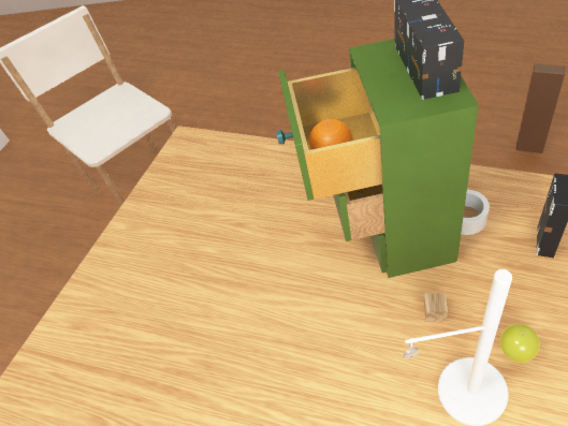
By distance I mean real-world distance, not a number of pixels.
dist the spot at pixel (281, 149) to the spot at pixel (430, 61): 74 centimeters
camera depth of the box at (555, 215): 99 centimeters
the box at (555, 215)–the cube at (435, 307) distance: 31 centimeters
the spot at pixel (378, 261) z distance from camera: 116 centimeters
